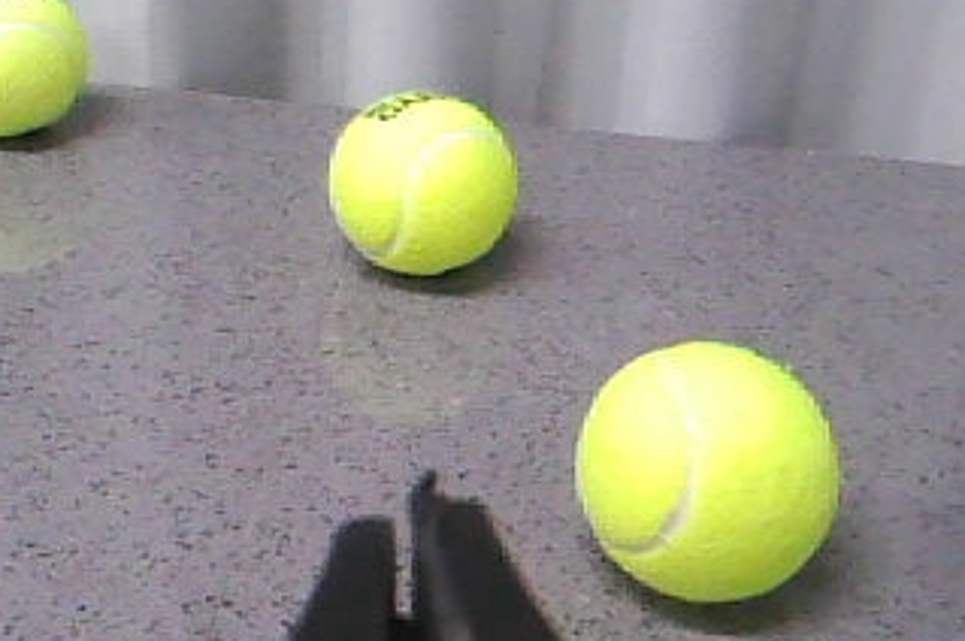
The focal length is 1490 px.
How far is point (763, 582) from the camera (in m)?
0.38
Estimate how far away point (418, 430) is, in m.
0.46
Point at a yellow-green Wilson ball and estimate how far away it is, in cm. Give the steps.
Location: (709, 461)
Endpoints: (576, 471), (839, 471)
Span in the image = 839 − 576 = 263 px
True span ≈ 6.6 cm
Depth = focal length × true span ÷ span in the image = 1490 × 6.6 ÷ 263 = 37.4 cm
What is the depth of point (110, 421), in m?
0.46
